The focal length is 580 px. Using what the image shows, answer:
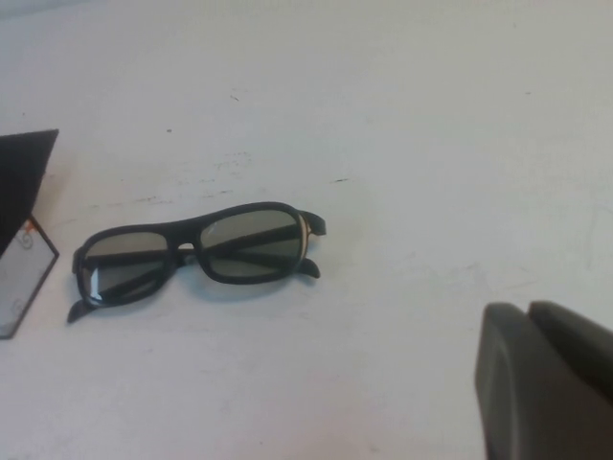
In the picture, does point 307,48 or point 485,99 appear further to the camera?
point 307,48

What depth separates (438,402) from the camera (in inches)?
9.89

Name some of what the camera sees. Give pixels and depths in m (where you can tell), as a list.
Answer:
- glasses (196, 251)
- case (21, 231): 0.354 m

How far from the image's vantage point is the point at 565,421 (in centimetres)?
7.6

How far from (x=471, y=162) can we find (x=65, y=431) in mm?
271

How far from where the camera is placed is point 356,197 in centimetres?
36.0

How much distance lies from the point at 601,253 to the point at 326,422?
0.16 metres

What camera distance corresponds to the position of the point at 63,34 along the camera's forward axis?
2.286 feet

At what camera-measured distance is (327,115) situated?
0.44 m

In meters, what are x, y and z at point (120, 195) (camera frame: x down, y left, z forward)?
(-0.034, 0.133, 0.420)

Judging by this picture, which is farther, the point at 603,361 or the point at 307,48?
the point at 307,48

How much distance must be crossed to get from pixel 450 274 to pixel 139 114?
326 mm

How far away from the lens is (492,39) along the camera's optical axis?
1.509ft

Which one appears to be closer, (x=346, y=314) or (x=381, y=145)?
(x=346, y=314)

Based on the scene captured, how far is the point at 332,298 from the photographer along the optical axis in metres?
0.31

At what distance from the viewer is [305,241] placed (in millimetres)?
313

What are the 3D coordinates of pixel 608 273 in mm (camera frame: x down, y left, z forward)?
(15, -144, 278)

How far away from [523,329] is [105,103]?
50.8 centimetres
